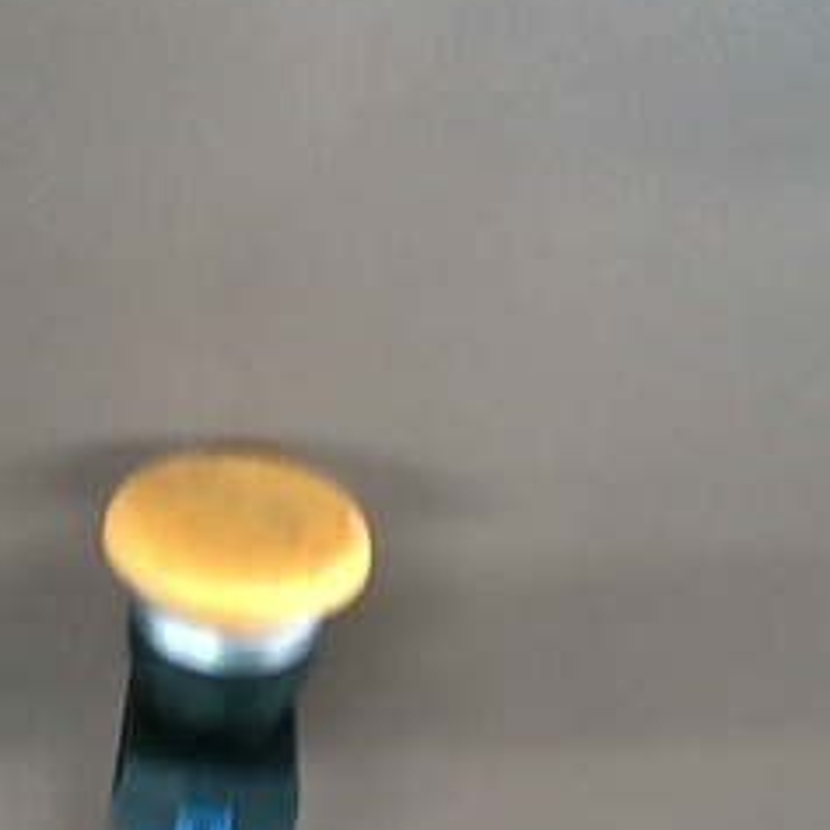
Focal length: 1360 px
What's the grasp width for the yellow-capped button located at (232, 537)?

39 mm.

